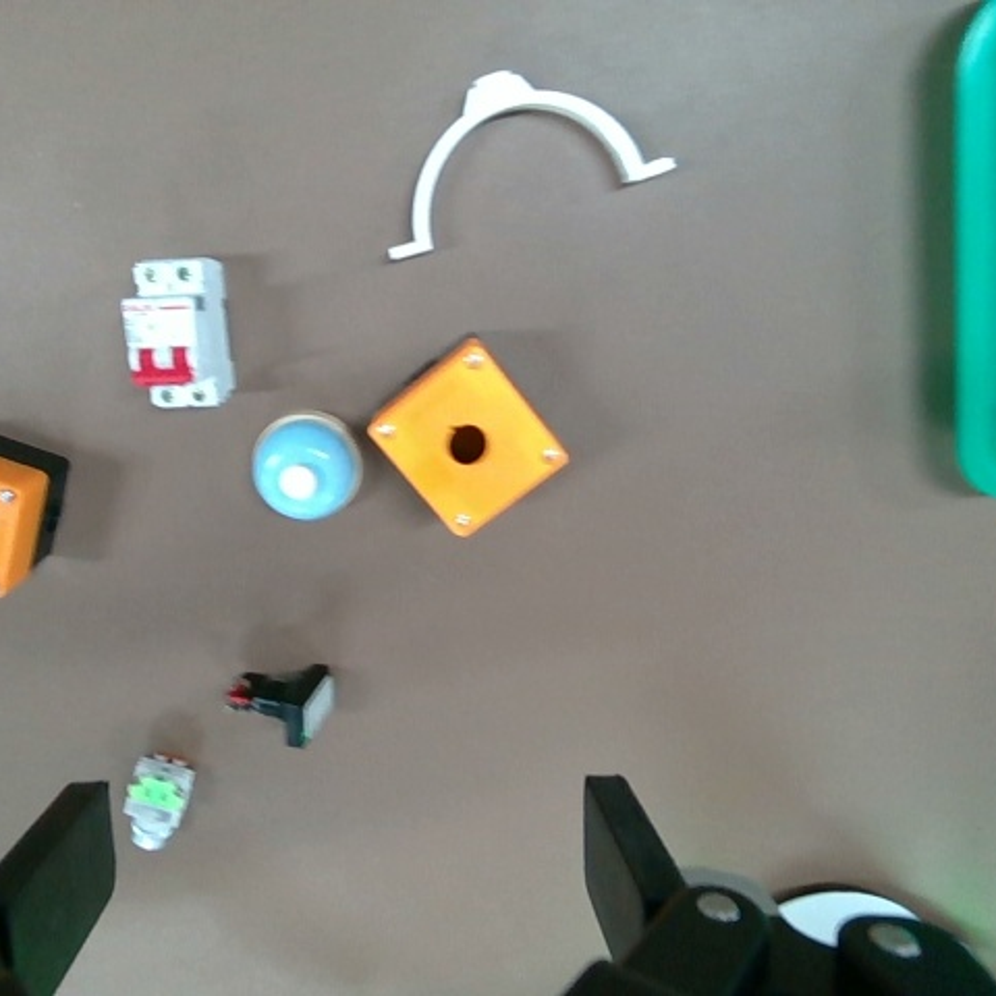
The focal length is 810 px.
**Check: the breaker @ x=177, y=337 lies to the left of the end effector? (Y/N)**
Y

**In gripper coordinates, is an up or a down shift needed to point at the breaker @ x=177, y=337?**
Up

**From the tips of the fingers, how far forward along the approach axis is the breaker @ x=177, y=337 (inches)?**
About 10.3 in

